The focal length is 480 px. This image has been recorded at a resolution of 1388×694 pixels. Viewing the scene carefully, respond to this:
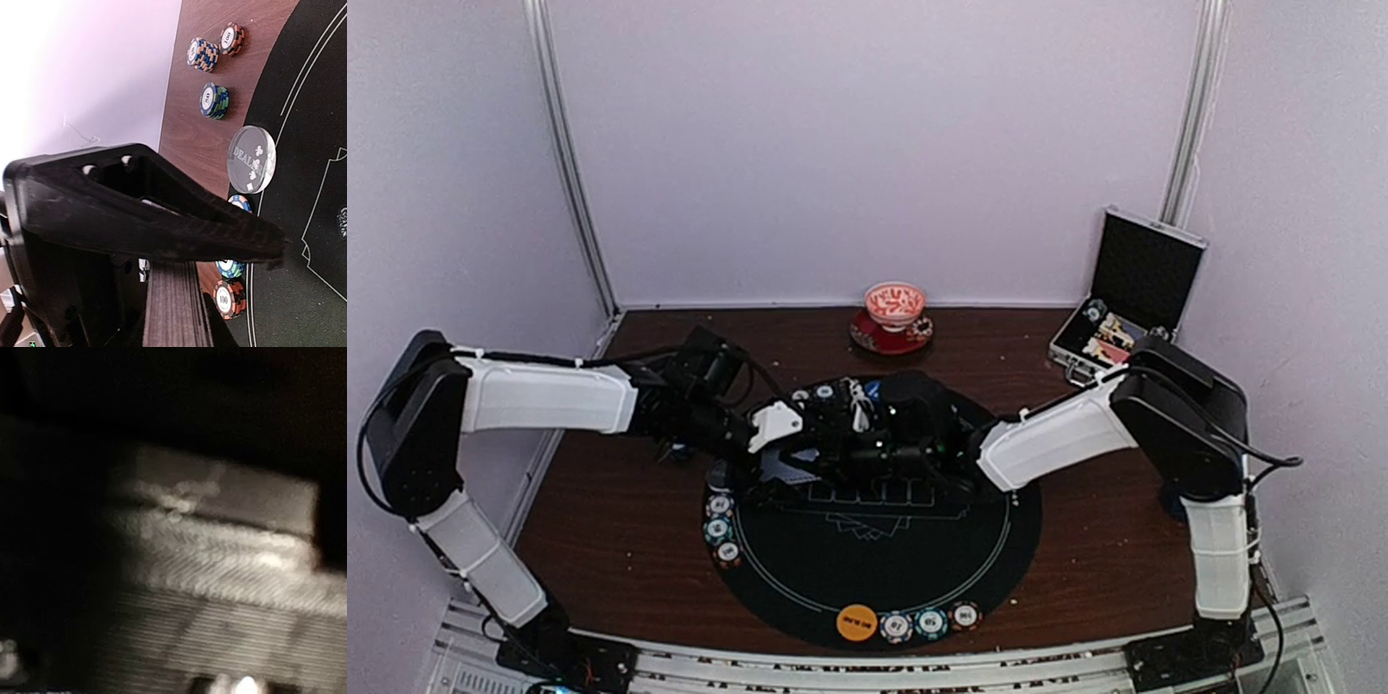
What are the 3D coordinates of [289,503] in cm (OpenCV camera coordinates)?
(0.8, -0.1, 3.5)

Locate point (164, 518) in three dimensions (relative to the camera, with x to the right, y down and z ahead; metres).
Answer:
(-0.001, 0.000, 0.033)

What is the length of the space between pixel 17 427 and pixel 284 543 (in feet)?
0.067

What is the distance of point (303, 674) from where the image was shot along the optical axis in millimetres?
35

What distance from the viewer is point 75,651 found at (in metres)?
0.032

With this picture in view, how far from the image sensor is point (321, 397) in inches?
1.07

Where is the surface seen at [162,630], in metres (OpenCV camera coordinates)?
(-0.001, 0.008, 0.032)

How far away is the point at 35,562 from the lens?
0.102ft

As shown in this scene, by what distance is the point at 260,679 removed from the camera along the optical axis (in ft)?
0.115

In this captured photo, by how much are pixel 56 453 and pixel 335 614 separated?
23mm

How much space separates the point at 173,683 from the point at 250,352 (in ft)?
0.075

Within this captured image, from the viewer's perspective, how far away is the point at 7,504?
3.1 centimetres

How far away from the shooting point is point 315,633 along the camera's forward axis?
0.035m

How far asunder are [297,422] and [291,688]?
2.1cm

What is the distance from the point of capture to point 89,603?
1.23 inches

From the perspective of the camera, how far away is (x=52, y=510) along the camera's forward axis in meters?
0.031
